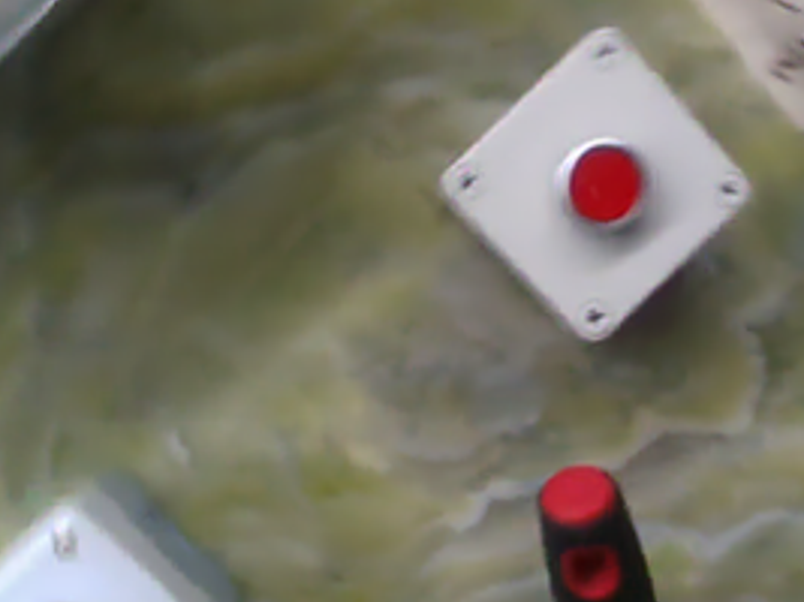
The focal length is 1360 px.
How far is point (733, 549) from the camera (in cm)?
53.5
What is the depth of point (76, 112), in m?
0.488
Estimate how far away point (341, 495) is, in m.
0.514
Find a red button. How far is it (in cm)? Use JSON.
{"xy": [603, 176], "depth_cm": 41.9}
